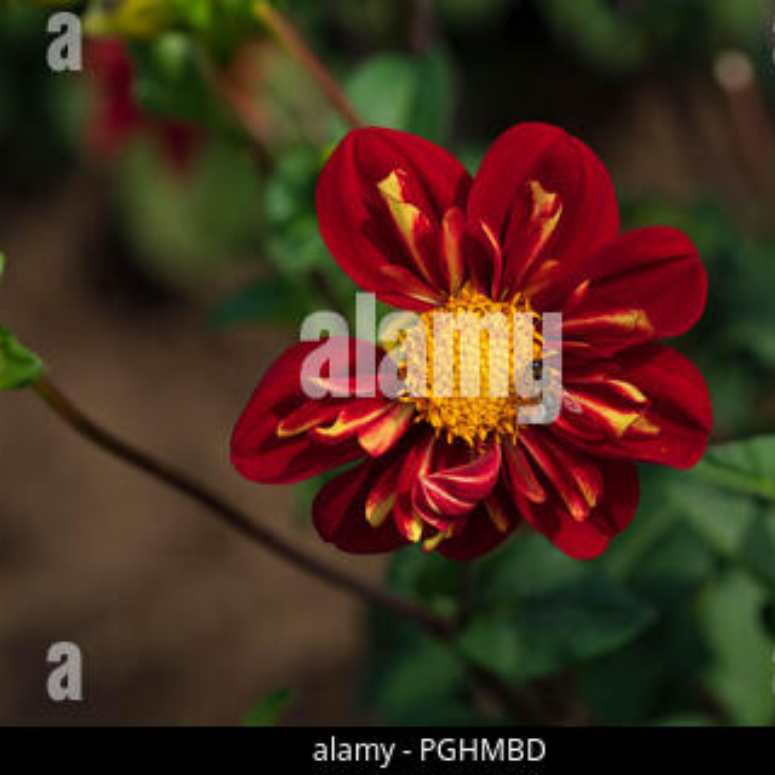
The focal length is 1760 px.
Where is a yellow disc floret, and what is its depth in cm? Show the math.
Location: (471, 364)
Edges: (441, 432), (497, 301)
Size in pixels = sqrt((497 - 441)**2 + (432 - 301)**2) = 142 px
True size ~ 2.3 cm
Distance from the camera = focal length * true size / size in pixels = 1760 * 2.3 / 142 = 28.5 cm
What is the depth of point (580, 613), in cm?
33.4
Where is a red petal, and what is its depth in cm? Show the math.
Location: (541, 204)
Edges: (534, 124), (550, 308)
Size in pixels = sqrt((550 - 534)**2 + (308 - 124)**2) = 185 px
True size ~ 2.9 cm
Distance from the camera = focal length * true size / size in pixels = 1760 * 2.9 / 185 = 27.6 cm
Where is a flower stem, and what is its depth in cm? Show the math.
Location: (236, 514)
Edges: (37, 393), (444, 635)
Size in pixels = sqrt((444 - 37)**2 + (635 - 393)**2) = 474 px
True size ~ 8.3 cm
Distance from the camera = focal length * true size / size in pixels = 1760 * 8.3 / 474 = 30.8 cm
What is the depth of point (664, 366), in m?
0.274
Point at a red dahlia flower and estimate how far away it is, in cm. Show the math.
Location: (478, 274)
Edges: (357, 550), (604, 168)
Size in pixels = sqrt((604 - 357)**2 + (550 - 168)**2) = 455 px
True size ~ 7.1 cm
Distance from the camera = focal length * true size / size in pixels = 1760 * 7.1 / 455 = 27.5 cm
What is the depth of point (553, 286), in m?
0.279
